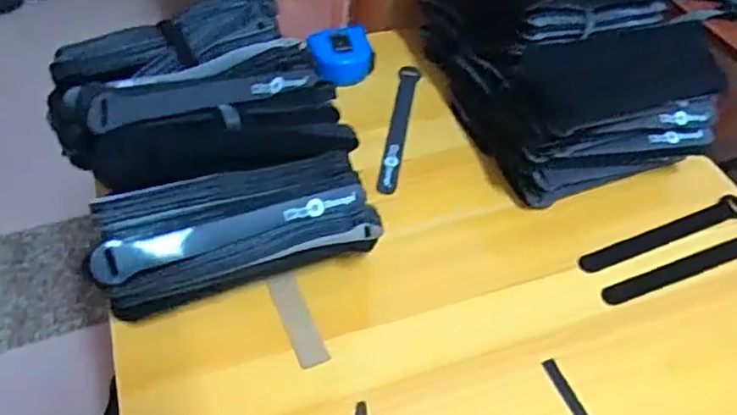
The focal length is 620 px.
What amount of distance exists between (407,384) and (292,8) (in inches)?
24.00

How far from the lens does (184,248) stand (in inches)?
17.21

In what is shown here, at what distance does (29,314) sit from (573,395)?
920 millimetres

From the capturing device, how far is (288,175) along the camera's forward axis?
0.484m

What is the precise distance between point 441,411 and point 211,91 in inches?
11.67

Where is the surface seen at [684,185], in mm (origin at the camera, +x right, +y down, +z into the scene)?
(319, -23, 624)

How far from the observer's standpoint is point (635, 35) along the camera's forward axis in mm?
622

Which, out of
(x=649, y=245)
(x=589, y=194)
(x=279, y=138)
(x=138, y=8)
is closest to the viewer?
(x=279, y=138)

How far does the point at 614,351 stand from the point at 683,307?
8.9 cm

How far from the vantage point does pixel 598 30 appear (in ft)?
2.010

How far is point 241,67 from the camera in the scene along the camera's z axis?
504 mm

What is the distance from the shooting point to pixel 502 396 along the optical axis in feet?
1.524

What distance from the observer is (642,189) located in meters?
0.622

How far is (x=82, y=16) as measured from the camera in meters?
1.669

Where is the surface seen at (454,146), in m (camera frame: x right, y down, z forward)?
(0.103, -0.073, 0.743)

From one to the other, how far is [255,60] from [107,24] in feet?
4.493

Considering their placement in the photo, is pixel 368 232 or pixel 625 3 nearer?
pixel 368 232

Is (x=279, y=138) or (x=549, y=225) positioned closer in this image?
(x=279, y=138)

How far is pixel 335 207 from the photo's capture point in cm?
47.4

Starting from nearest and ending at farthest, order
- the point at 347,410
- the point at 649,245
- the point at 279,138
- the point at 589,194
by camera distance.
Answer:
the point at 347,410
the point at 279,138
the point at 649,245
the point at 589,194

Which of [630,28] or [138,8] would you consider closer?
[630,28]

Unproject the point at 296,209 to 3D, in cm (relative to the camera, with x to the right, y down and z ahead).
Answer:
(-5.4, 0.2, 46.6)

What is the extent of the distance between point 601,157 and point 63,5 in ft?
5.105
